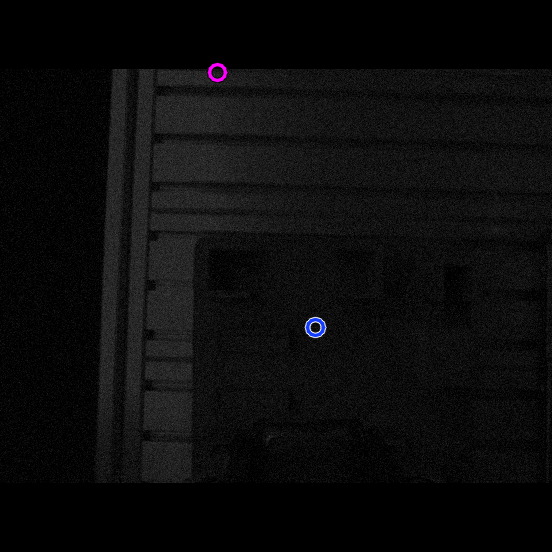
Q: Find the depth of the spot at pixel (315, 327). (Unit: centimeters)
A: 34.7
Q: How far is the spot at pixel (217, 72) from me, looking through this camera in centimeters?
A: 36.6
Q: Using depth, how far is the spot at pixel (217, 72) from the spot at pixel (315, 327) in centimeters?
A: 22.3
